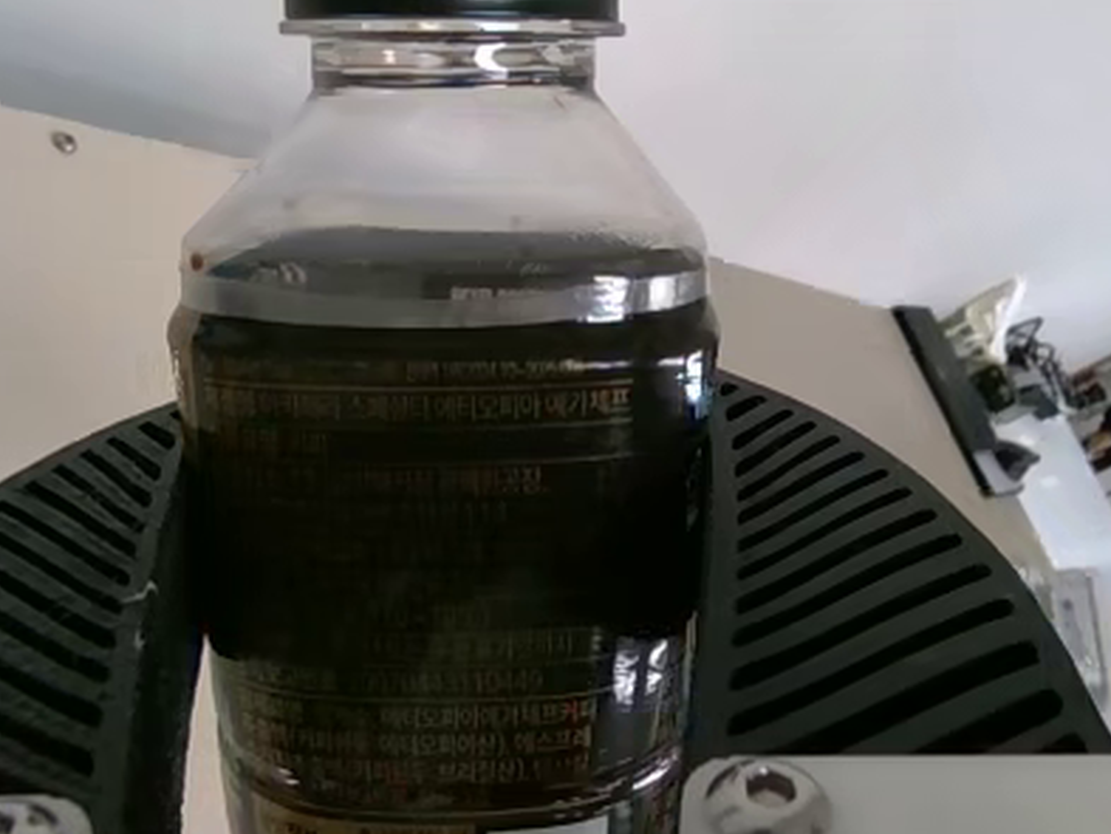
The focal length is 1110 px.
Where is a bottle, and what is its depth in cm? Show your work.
Location: (445, 569)
Edges: (185, 456), (708, 456)
Apparent span = 708 − 185 = 523 px
True span ≈ 5.3 cm
Depth = focal length × true span / apparent span = 1110 × 5.3 / 523 = 11.2 cm
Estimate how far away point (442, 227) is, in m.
0.10
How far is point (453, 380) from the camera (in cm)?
9.9
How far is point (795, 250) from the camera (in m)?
1.24
